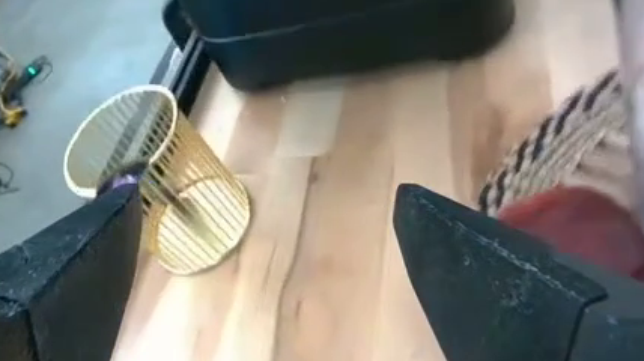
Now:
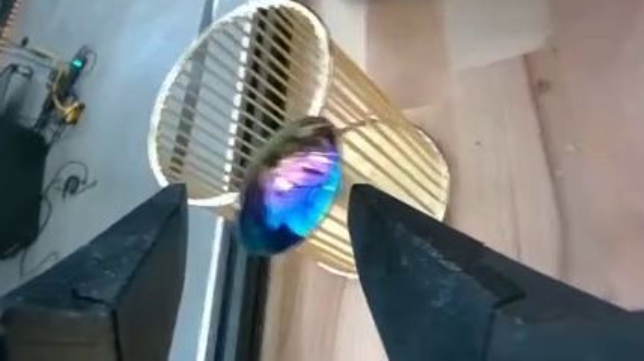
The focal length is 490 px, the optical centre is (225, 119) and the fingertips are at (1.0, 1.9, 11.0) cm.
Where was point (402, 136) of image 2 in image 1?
[230, 190]
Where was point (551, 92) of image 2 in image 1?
[317, 182]
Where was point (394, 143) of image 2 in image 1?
[225, 194]
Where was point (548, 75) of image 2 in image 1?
[320, 172]
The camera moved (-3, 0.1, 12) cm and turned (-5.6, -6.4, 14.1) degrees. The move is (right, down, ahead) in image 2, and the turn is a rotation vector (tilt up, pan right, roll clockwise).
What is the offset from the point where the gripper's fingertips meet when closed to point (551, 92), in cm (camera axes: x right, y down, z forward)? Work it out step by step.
Match in image 1: (317, 182)
Lens distortion: small
Without the rotation = (317, 182) rotated by (5.6, 6.4, -14.1) degrees = (381, 104)
Disparity in x = 381 - 551 = -170 px
Pixels from centre = 381 - 225 = 156 px
Depth = (focal length * move right - pixels from centre * move ahead) / disparity = (490 * (-3) - 156 * 12) / (-170) = (-1470 - 1872) / (-170) = -3342 / (-170) = 19.7 cm
Right of the camera: about 13.3 cm
Down from the camera: about -1.1 cm
From the fingertips = (right, down, depth) - fingertips = (13.3, -1.1, 19.7) - (1.0, 1.9, 11.0) = (12.3, -3.0, 8.7) cm
Would closing now pinch that exact spot? no
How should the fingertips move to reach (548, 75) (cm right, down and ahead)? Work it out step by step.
Match in image 1: (320, 172)
Lens distortion: small
Without the rotation = (320, 172) rotated by (5.6, 6.4, -14.1) degrees = (382, 93)
Disparity in x = 382 - 548 = -166 px
Pixels from centre = 382 - 225 = 157 px
Depth = (focal length * move right - pixels from centre * move ahead) / disparity = (490 * (-3) - 157 * 12) / (-166) = (-1470 - 1884) / (-166) = -3354 / (-166) = 20.2 cm
Right of the camera: about 13.5 cm
Down from the camera: about -1.8 cm
From the fingertips = (right, down, depth) - fingertips = (13.5, -1.8, 20.2) - (1.0, 1.9, 11.0) = (12.5, -3.7, 9.2) cm
Would closing now pinch that exact spot? no
